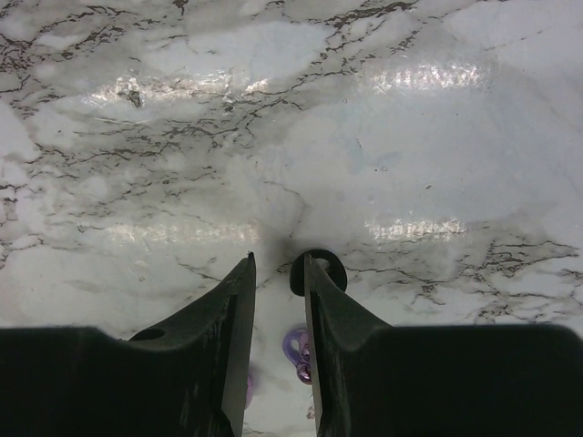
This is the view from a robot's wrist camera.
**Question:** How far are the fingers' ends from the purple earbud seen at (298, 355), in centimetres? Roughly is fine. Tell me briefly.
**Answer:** About 6 centimeters from the purple earbud seen at (298, 355).

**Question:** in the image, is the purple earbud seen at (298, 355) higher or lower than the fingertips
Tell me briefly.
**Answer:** In the image, the purple earbud seen at (298, 355) appears lower than the fingertips.

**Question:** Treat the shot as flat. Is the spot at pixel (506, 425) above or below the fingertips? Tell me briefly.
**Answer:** In the shot, the spot at pixel (506, 425) is below the fingertips.

